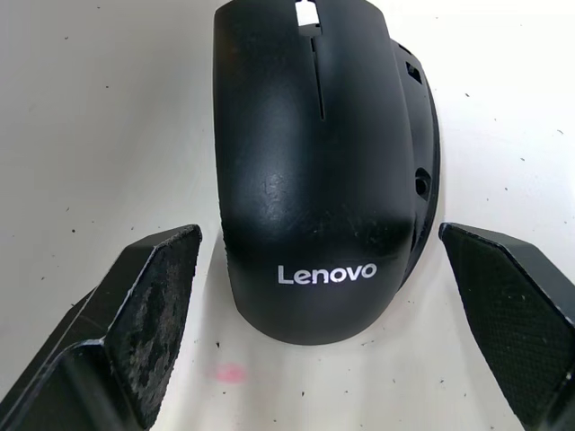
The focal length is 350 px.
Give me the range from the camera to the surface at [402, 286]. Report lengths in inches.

Its depth is about 4 in.

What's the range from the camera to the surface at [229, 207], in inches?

4 in or so.

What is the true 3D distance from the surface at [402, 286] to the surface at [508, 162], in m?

I get 0.07 m.

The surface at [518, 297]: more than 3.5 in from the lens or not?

no

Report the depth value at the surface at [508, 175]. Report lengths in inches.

Looks like 5 in.

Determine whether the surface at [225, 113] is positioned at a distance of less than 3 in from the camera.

no

